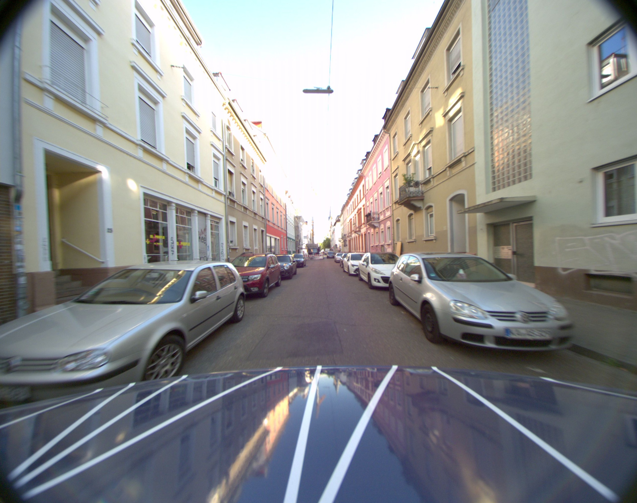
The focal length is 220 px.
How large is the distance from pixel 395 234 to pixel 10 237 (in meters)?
18.4

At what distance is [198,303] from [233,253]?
12209 millimetres

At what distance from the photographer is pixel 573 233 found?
526 cm

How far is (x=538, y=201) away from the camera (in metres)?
6.09

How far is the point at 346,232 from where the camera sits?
54.8 m

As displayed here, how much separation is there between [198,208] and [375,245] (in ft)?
59.9

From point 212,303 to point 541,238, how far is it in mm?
8288

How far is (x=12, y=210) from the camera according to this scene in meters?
4.22

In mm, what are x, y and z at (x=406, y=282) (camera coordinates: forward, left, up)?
(4972, -1930, -630)

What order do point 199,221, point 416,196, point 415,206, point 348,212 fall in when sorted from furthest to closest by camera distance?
point 348,212, point 416,196, point 415,206, point 199,221

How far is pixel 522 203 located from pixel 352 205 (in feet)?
124

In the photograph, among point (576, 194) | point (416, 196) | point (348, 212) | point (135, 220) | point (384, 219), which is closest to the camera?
point (576, 194)

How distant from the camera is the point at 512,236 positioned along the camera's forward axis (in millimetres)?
7155

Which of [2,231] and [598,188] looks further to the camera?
[598,188]

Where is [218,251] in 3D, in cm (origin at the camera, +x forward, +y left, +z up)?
(1359, 618, 14)

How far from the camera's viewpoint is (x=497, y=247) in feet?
25.9

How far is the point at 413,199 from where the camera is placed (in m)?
12.7

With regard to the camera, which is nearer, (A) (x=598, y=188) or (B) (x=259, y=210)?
(A) (x=598, y=188)

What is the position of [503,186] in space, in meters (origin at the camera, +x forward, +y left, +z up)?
(7.47, -6.14, 2.24)

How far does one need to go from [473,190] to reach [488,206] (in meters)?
2.42

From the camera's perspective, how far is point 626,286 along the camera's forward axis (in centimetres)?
451

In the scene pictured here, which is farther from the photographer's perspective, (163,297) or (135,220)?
(135,220)

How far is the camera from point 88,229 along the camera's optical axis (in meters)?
6.09
